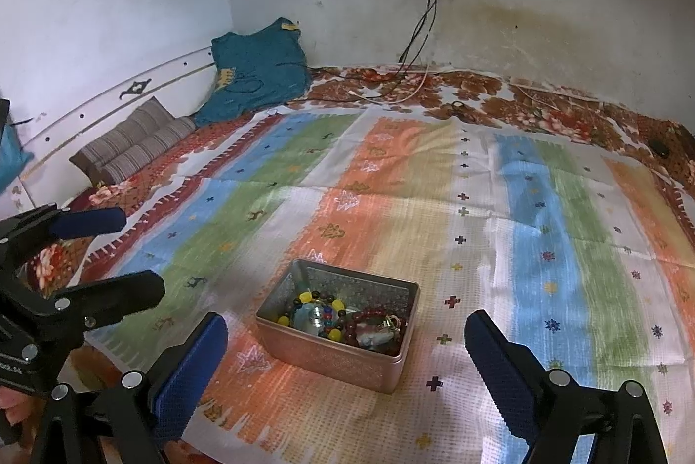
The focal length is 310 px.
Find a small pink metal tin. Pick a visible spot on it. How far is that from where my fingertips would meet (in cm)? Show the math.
Where the fingertips would meet: pixel (353, 318), depth ≈ 12.9 cm
Small pink metal tin: pixel (401, 306), depth ≈ 31.2 cm
Forward = object depth - fingertip depth = 31.2 - 12.9 = 18.3 cm
Right of the fingertips ≈ 5.2 cm
Down from the fingertips ≈ 4.0 cm
Straight-line distance = √(forward² + right² + down²) = √(18.3² + 5.2² + 4.0²) = 19.4 cm
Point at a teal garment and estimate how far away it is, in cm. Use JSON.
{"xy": [258, 64], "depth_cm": 101.2}
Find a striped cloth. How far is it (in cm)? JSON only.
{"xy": [574, 257], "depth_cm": 37.1}
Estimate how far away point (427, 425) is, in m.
0.225
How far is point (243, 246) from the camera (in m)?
0.436
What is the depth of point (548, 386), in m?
0.063
